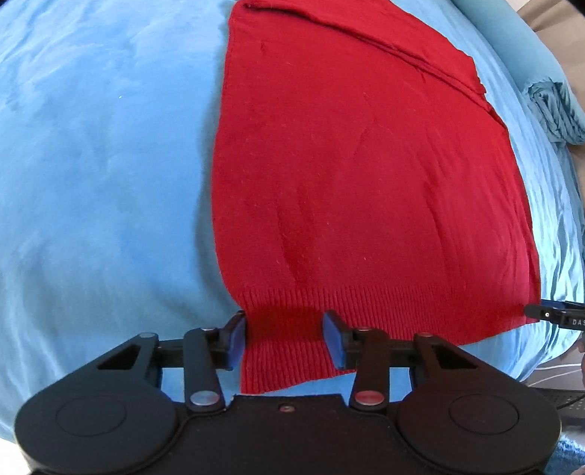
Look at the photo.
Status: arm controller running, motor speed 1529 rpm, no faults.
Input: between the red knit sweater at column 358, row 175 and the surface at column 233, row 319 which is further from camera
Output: red knit sweater at column 358, row 175
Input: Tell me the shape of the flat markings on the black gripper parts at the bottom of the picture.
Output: They are round.
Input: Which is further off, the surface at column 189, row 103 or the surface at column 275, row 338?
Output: surface at column 189, row 103
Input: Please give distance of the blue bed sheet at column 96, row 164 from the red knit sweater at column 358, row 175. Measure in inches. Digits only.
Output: 7.3
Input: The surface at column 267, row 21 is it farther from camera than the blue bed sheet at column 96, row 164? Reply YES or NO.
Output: YES
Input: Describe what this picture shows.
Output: A red piece of clothing with a ribbed edge lies on light blue fabric, with a black two-fingered gripper at the bottom of the view.
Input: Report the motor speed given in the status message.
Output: The motor speed is 1529 rpm.
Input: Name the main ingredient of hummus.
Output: Chickpeas
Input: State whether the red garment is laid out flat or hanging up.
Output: The red garment is laid out flat.
